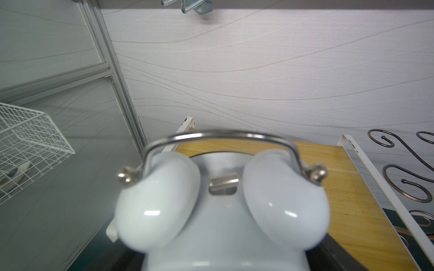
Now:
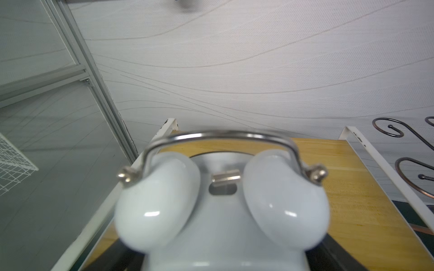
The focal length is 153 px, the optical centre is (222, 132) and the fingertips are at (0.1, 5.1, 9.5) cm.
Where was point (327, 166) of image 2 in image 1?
[326, 167]
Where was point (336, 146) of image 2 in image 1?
[333, 150]
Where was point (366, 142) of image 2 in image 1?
[359, 150]
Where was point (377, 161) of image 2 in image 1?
[368, 168]
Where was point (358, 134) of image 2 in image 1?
[353, 141]
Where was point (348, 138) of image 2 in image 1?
[345, 145]
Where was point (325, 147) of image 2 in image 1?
[323, 151]
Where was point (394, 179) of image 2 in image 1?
[382, 185]
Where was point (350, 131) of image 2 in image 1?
[346, 138]
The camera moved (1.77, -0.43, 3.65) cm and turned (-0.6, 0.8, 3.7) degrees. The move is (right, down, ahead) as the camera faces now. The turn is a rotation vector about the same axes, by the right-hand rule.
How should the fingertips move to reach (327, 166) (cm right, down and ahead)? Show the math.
Same point in image 1: (326, 167)
Lens distortion: small
Corrected for the turn = (326, 167) rotated by (0.6, -0.8, -3.7) degrees = (325, 158)
Disparity in y = 158 − 166 = -8 px, too small to triangulate
Depth by eye ≈ 19.9 cm
Right of the camera ≈ 13.8 cm
Down from the camera ≈ 4.2 cm
Offset = (right, down, depth) − fingertips = (13.8, 4.2, 19.9) − (0.1, 5.1, 9.5) = (13.7, -0.9, 10.4) cm
Is that point where the fingertips would close? no
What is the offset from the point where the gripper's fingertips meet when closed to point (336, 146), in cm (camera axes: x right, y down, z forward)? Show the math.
Same point in image 1: (333, 150)
Lens distortion: small
Corrected for the turn = (333, 150) rotated by (0.6, -0.8, -3.7) degrees = (331, 141)
Disparity in x = 331 − 336 = -5 px, too small to triangulate
Depth by eye ≈ 22.7 cm
Right of the camera = (x − centre x) × depth ÷ focal length = (336 − 222) × 22.7 ÷ 153 = 16.9 cm
Down from the camera = (y − centre y) × depth ÷ focal length = (146 − 132) × 22.7 ÷ 153 = 2.1 cm
Offset = (right, down, depth) − fingertips = (16.9, 2.1, 22.7) − (0.1, 5.1, 9.5) = (16.8, -3.0, 13.2) cm
Is that point where the fingertips would close? no
